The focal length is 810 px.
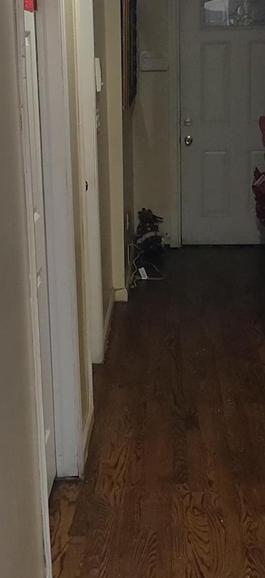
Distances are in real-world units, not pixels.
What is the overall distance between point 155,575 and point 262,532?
15.1 inches

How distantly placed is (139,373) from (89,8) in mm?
1663

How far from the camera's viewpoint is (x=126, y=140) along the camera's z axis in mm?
4769

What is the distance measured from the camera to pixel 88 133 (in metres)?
3.61

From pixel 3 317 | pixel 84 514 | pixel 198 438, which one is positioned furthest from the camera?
pixel 198 438

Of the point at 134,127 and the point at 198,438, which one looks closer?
the point at 198,438

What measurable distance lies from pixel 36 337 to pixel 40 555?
1.79 ft

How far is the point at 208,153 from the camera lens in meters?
5.75

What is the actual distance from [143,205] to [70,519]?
351 cm

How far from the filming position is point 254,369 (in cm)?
369

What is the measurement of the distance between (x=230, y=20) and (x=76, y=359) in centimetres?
362

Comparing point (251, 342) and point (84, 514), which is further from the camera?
point (251, 342)

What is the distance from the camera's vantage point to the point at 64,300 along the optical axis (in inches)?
103

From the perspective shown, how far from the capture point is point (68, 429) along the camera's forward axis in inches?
108

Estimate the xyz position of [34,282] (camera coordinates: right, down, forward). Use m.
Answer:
(-0.24, -0.02, 1.97)

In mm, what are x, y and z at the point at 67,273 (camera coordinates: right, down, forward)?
(-209, -51, 2601)

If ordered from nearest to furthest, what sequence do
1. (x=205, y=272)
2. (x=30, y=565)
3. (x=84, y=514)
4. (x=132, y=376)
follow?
(x=30, y=565), (x=84, y=514), (x=132, y=376), (x=205, y=272)

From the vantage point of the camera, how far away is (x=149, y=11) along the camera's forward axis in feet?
18.0

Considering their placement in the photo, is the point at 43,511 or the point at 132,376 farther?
the point at 132,376

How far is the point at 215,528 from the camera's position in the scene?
2536 millimetres

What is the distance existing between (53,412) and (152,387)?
0.92m

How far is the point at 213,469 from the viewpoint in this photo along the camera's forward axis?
2877 mm

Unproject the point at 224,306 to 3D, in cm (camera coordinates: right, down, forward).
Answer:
(52, 10, 454)
